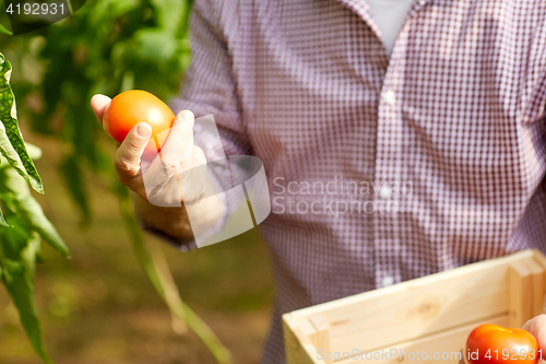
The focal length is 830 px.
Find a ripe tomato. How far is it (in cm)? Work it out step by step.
Location: (137, 114)
Edges: (106, 107), (168, 128)
Span in pixels = sqrt((168 - 106)^2 + (128 - 107)^2) = 65 px
True span: about 6.5 cm
Depth = focal length * true span / span in pixels = 830 * 6.5 / 65 = 83.0 cm
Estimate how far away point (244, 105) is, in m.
1.04
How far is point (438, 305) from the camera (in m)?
0.89
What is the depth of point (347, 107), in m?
0.99
